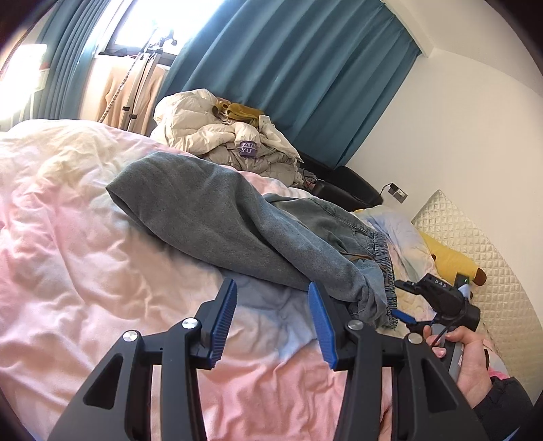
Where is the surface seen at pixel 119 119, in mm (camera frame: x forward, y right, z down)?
(953, -1003, -743)

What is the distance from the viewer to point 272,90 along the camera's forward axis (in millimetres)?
1220

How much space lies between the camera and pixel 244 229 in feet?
0.955

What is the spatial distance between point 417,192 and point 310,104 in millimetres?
1045

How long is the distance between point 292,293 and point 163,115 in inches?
39.30

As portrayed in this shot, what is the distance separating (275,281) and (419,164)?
5.192 feet

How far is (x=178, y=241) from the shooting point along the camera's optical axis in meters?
0.259

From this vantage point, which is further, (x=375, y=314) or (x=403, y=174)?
(x=403, y=174)

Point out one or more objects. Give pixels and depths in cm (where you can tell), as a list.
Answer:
- yellow plush toy (451, 261)
- stand (143, 68)
- quilted cream pillow (475, 244)
- pink bed cover (68, 271)
- bed before teal curtains (305, 85): 126.2 cm

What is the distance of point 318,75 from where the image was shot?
1224 mm

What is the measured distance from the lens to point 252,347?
0.718 feet

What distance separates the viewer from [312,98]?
1.330 m

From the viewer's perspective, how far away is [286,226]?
30.7cm

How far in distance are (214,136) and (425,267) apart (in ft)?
3.775

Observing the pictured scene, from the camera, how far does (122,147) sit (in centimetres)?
33.6

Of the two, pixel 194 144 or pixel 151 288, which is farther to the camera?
pixel 194 144

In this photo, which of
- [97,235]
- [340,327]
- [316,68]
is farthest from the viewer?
[316,68]

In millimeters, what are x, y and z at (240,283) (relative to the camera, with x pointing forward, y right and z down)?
(297, -45, 76)
